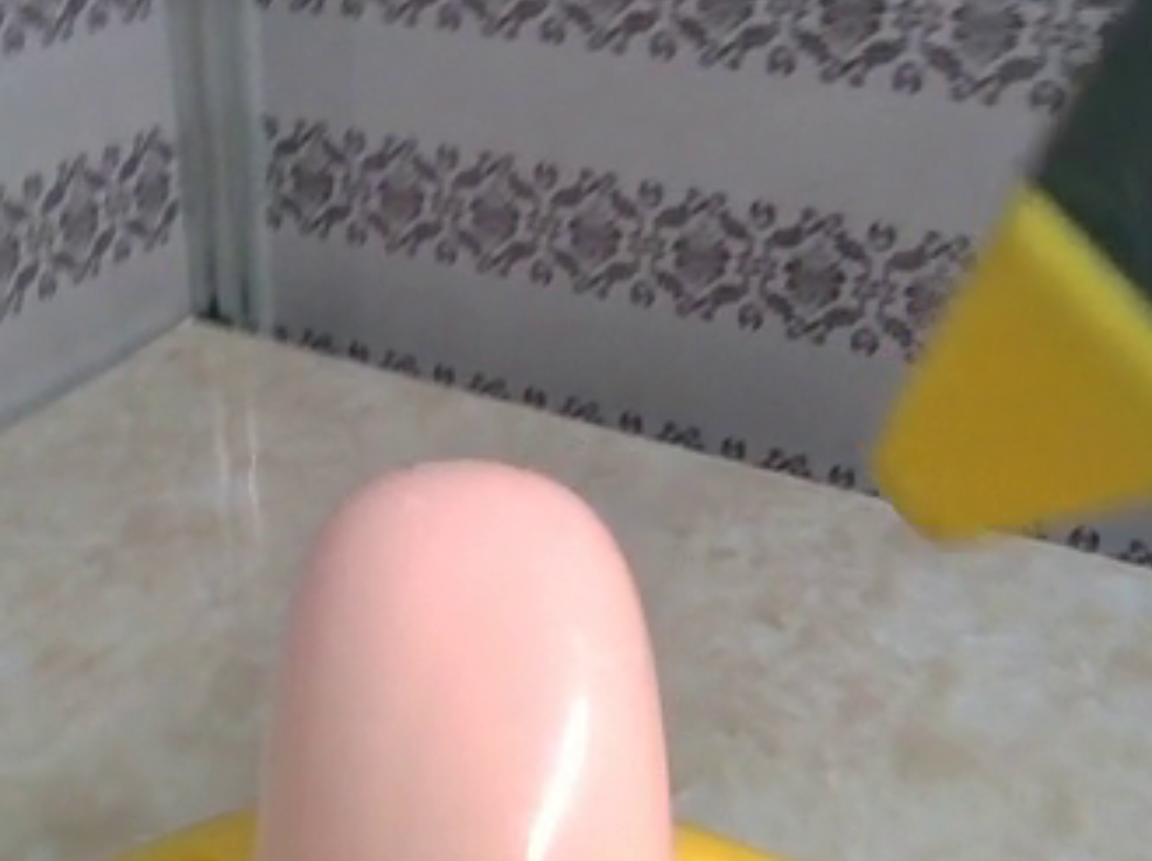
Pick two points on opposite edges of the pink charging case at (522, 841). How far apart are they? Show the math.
Physical size ≈ 1.9 cm
Opposite edges: (257, 841), (670, 841)
Apparent size = 670 − 257 = 413 px
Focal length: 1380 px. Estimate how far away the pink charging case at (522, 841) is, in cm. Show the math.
Distance = focal length × physical size ÷ apparent size = 1380 × 1.9 ÷ 413 = 6.3 cm
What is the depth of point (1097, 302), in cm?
13.0
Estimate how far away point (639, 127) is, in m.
0.697
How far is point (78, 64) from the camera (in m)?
0.726
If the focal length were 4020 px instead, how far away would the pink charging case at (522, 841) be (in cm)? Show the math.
Distance = focal length × physical size ÷ apparent size = 4020 × 1.9 ÷ 413 = 18.5 cm
